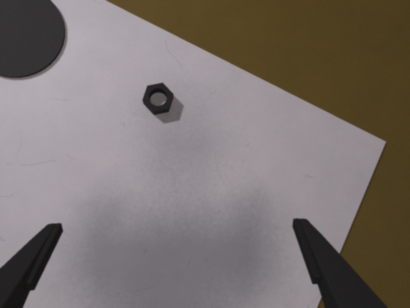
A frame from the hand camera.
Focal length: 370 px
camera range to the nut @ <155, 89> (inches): 14
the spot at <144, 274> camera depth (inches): 13
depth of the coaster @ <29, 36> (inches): 14
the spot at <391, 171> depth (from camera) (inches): 15
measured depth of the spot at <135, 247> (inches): 13
